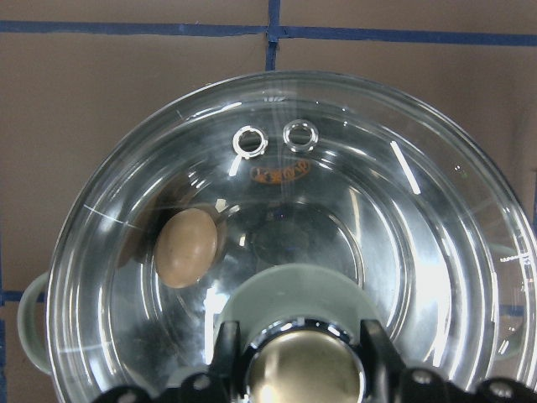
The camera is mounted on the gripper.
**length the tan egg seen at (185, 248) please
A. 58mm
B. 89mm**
A. 58mm

